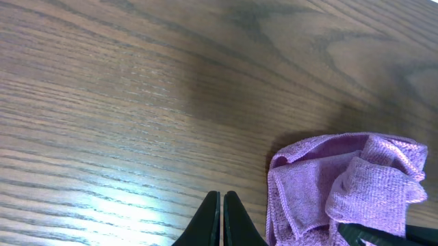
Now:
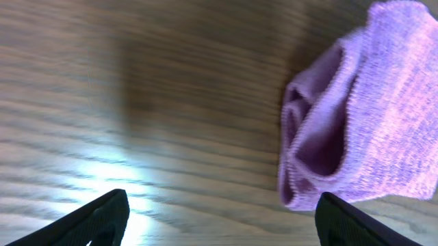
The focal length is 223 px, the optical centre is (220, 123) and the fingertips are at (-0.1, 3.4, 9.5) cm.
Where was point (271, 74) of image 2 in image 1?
[260, 146]
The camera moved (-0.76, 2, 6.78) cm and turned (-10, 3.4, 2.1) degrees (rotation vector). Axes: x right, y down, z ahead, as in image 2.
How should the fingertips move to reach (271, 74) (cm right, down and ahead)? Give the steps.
Same point in image 1: (260, 146)
Lens distortion: small
Without the rotation = (260, 146) rotated by (10, -3.4, -2.1) degrees = (246, 106)
Shift in y = 106 - 74 = 32 px
Pixels from centre = 106 - 123 = -17 px
Depth = (focal length * move down - pixels from centre * move ahead) / shift = (223 * 2 - (-17) * 6.78) / 32 = (446 - (-115.26)) / 32 = 561.26 / 32 = 17.5 cm
Right of the camera = (x - centre x) * depth / focal length = (271 - 220) * 17.5 / 223 = 4.0 cm
Down from the camera = (y - centre y) * depth / focal length = (74 - 123) * 17.5 / 223 = -3.8 cm
From the fingertips = (right, down, depth) - fingertips = (4.0, -3.8, 17.5) - (-0.1, 3.4, 9.5) = (4.1, -7.2, 8.0) cm
Between the fingers? no
